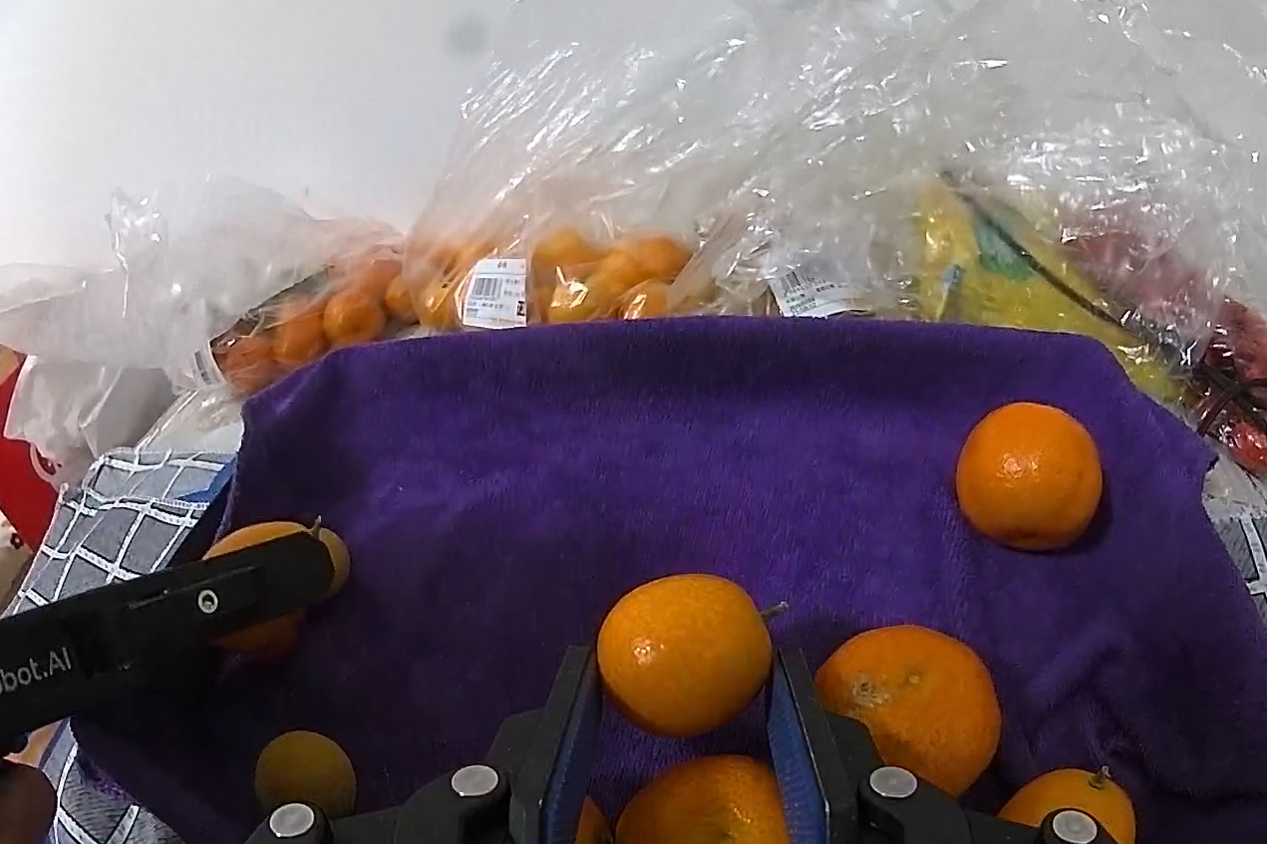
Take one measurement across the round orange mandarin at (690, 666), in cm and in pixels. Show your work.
Physical size ≈ 3.0 cm
Edges: (650, 581), (718, 726)
Size in pixels = √((718 − 650)² + (726 − 581)²) = 160 px
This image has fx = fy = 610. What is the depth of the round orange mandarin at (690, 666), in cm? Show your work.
Depth = focal length × physical size ÷ size in pixels = 610 × 3.0 ÷ 160 = 11.4 cm
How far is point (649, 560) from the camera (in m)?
0.180
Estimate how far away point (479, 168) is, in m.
0.278
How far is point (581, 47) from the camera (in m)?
0.229
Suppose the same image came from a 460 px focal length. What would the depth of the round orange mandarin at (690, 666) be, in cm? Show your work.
Depth = focal length × physical size ÷ size in pixels = 460 × 3.0 ÷ 160 = 8.6 cm
